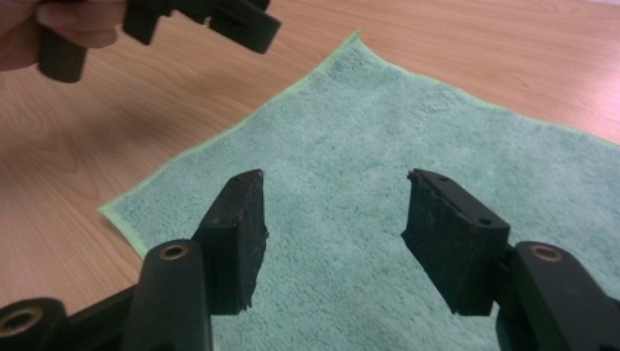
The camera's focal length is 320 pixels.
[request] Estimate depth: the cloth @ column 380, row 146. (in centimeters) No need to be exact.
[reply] Somewhere near 22 cm.
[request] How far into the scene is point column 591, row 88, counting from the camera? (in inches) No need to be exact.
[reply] Looks like 10 in.
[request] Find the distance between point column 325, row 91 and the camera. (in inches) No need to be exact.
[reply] 11 in or so.
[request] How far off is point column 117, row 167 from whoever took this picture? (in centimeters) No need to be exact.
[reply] Maybe 23 cm.
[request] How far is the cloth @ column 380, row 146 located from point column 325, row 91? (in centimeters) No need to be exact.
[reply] It comes to 9 cm.
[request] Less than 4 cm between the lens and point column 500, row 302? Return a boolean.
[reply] false
